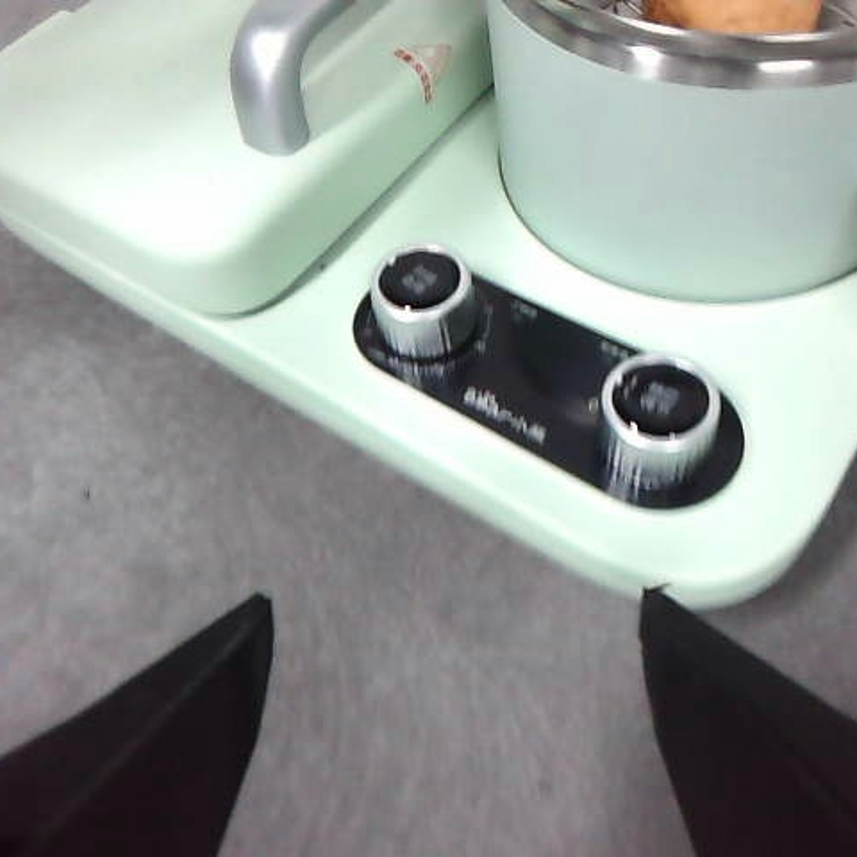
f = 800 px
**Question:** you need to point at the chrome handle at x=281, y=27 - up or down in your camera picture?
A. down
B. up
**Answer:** B

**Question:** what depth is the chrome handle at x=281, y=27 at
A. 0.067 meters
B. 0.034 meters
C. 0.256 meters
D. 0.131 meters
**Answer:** C

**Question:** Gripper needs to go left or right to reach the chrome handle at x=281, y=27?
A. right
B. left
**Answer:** B

